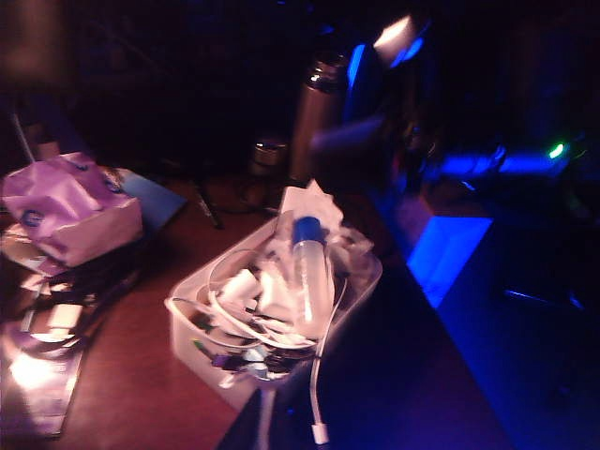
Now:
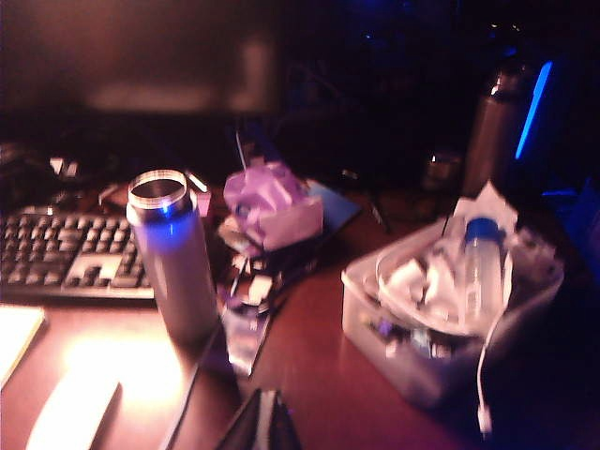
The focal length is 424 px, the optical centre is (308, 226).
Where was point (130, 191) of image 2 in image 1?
out of view
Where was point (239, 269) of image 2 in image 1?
[34, 292]
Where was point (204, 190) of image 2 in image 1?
out of view
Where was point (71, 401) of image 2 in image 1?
out of view
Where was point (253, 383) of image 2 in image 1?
[65, 443]
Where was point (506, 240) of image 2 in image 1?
[330, 238]
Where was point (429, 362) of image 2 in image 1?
[266, 383]
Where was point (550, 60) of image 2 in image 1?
[363, 43]
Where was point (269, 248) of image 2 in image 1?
[74, 263]
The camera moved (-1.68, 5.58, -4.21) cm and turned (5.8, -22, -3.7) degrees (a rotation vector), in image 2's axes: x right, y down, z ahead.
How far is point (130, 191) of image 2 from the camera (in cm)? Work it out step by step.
In image 1: out of view, so can't triangulate
Estimated depth ≈ 41.3 cm
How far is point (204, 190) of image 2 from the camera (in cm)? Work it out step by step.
In image 1: out of view, so can't triangulate
Estimated depth ≈ 73.6 cm
